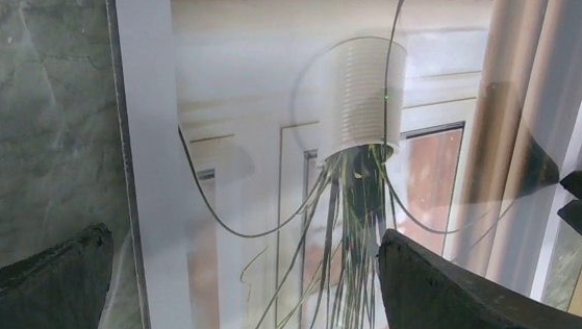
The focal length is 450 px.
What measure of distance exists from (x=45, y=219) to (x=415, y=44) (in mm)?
162

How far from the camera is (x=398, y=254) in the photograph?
12.8cm

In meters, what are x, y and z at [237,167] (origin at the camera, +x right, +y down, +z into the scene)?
(-0.020, 0.001, 0.169)

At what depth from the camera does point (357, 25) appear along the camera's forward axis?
181 millimetres

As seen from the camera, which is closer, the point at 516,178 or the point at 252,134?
the point at 252,134

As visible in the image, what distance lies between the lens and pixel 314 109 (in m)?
0.18

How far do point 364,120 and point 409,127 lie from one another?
28 millimetres

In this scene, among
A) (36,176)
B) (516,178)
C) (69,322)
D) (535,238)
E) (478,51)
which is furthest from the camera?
(535,238)

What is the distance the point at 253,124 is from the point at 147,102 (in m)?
0.04

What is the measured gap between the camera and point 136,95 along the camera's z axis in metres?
0.14

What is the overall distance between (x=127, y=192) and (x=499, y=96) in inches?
7.71

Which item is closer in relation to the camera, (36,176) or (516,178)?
(36,176)

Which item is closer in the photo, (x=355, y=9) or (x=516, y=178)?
(x=355, y=9)

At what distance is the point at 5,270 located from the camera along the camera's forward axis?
0.317 ft

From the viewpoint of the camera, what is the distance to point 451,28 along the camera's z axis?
210 millimetres

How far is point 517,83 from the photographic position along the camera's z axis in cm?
25.1

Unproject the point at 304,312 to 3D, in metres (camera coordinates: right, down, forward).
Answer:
(0.006, 0.070, 0.210)

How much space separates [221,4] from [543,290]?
33.8cm

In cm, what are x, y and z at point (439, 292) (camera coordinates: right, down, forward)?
(3.2, 2.8, 9.8)

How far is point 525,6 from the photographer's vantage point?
23.6 centimetres

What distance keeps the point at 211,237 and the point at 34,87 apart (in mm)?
80

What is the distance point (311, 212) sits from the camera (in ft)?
0.64

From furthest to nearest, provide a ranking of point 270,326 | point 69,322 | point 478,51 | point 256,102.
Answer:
point 478,51
point 270,326
point 256,102
point 69,322
